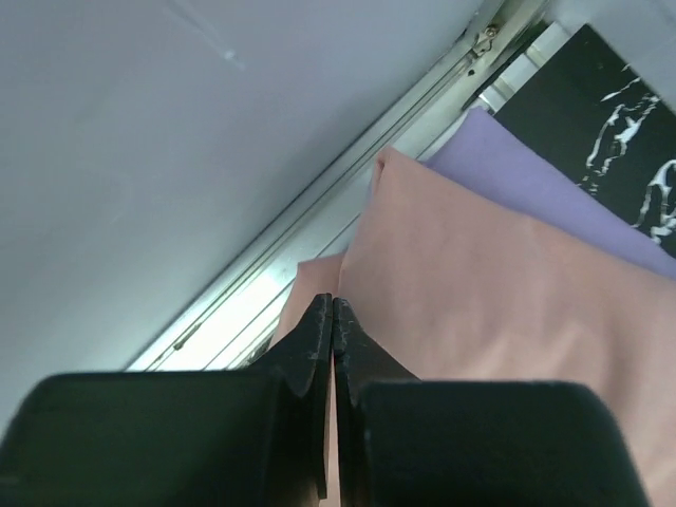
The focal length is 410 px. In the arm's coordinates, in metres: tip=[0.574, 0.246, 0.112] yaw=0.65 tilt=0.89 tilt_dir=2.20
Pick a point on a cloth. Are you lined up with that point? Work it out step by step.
Cloth: pixel (484, 293)
Where the gripper would land, going straight down: (334, 310)
Offset right in the picture ≈ 0.061 m
Offset up in the picture ≈ 0.005 m
Picture right, in the arm's axes = (cos(yaw), sin(yaw)) = (cos(0.65), sin(0.65)) = (0.796, 0.605)
Picture up, in the arm's axes = (-sin(yaw), cos(yaw)) = (-0.605, 0.796)
Move = offset right * picture right + offset up * picture up = 0.061 * (0.796, 0.605) + 0.005 * (-0.605, 0.796) = (0.046, 0.041) m
Goal = tip + move = (0.574, 0.246) + (0.046, 0.041) = (0.620, 0.287) m
Distance to move = sqrt(0.046^2 + 0.041^2) = 0.062 m
Lined up (within 0.02 m)? 0.062 >= 0.02, so no
